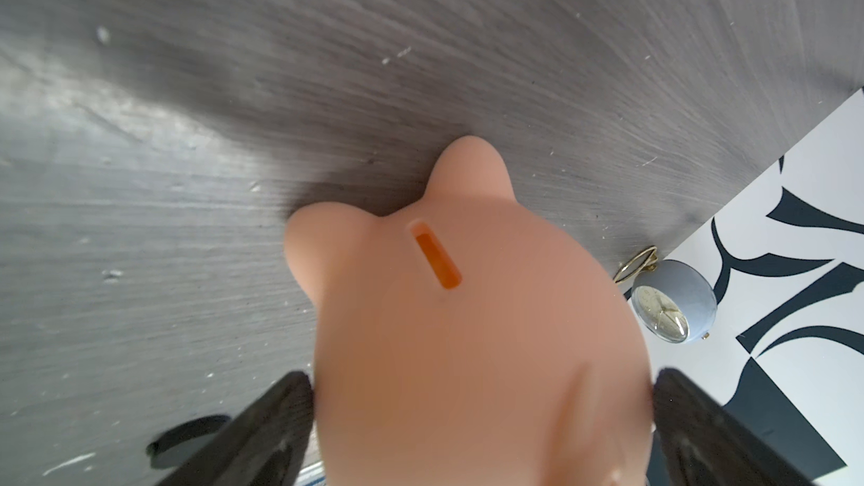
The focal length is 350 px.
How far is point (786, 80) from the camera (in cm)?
27.3
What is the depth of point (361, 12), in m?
0.09
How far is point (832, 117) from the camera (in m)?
0.47
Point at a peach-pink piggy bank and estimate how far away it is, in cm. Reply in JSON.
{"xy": [485, 384], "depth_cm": 7.4}
